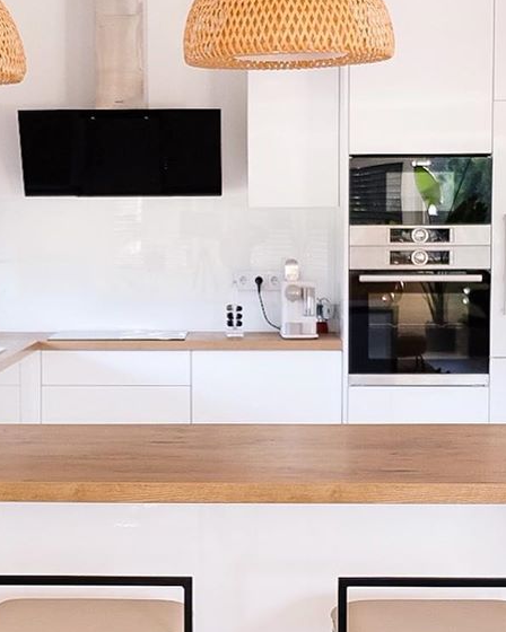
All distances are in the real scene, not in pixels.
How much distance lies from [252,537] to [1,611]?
0.57m

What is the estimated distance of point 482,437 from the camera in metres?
2.61

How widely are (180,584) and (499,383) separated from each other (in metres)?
3.12

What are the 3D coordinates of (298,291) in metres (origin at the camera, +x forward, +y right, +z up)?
(5.18, 0.20, 0.11)

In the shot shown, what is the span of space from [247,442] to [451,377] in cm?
257

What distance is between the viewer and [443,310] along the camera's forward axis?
4877mm

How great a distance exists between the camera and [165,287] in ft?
17.7

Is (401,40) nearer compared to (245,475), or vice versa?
(245,475)

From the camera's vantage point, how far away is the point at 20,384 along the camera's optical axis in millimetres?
4624

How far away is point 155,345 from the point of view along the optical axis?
4.91 metres

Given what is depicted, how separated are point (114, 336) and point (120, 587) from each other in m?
2.84

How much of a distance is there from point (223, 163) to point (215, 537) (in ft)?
9.93

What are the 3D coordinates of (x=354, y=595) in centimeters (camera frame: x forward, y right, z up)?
(243, 21, -58)

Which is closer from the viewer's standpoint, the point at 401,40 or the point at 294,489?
the point at 294,489

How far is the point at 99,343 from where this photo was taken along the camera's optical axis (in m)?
4.92

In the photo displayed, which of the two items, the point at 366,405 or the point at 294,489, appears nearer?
the point at 294,489

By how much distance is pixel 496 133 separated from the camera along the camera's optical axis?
190 inches

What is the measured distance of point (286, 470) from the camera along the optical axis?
7.36 ft

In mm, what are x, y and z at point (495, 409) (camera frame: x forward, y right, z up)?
(4931, 1011, -388)

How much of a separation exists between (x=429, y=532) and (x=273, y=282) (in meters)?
3.01

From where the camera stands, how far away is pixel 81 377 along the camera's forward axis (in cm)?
491
